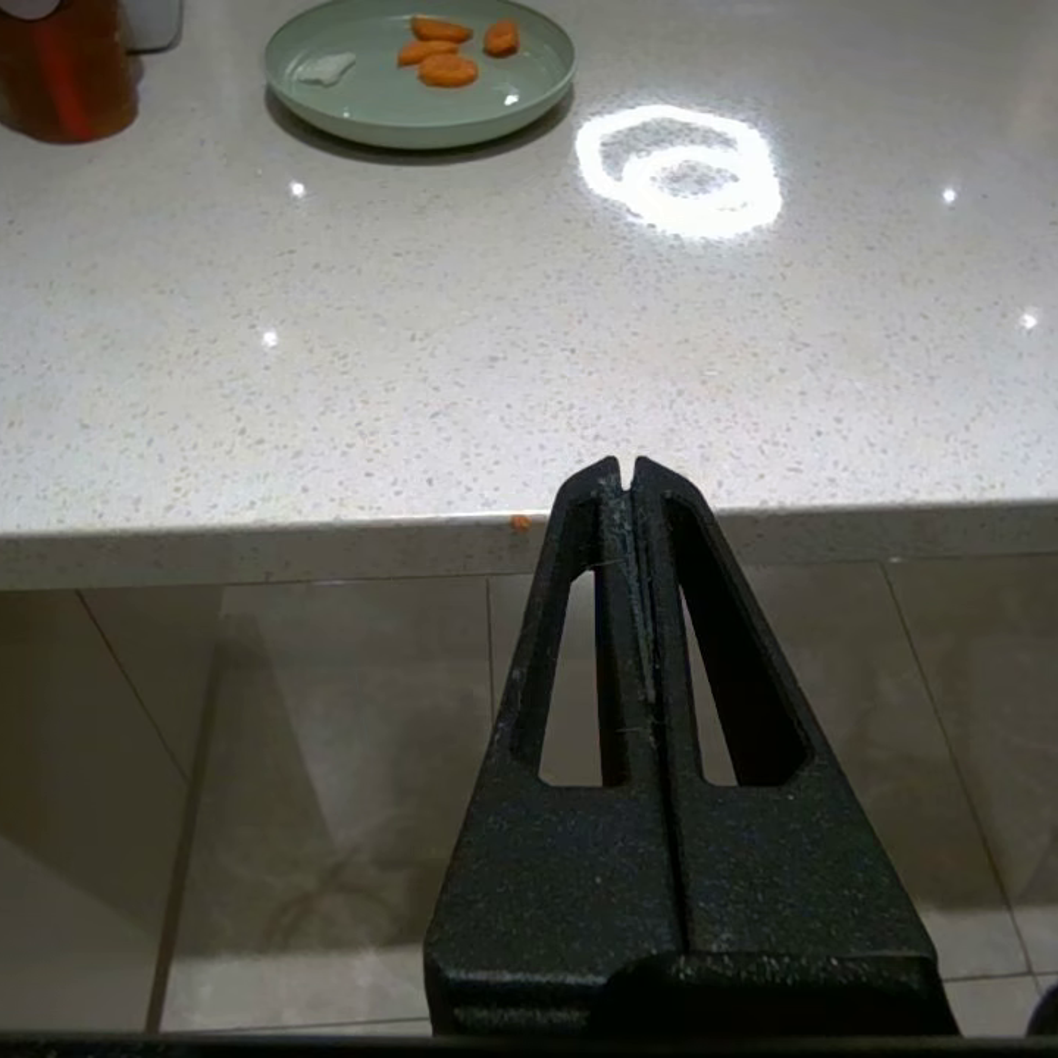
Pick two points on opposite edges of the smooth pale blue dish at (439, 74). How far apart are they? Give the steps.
Real size ≈ 18.9 cm
Edges: (266, 74), (572, 74)
Apparent size = 572 − 266 = 306 px
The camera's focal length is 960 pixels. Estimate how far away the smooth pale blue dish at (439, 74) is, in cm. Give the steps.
Depth = focal length × real size ÷ apparent size = 960 × 18.9 ÷ 306 = 59.3 cm
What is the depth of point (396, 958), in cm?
108.2
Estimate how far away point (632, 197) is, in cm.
54.5
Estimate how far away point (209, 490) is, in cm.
39.0
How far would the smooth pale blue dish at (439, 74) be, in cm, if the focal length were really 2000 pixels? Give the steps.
Depth = focal length × real size ÷ apparent size = 2000 × 18.9 ÷ 306 = 123.5 cm
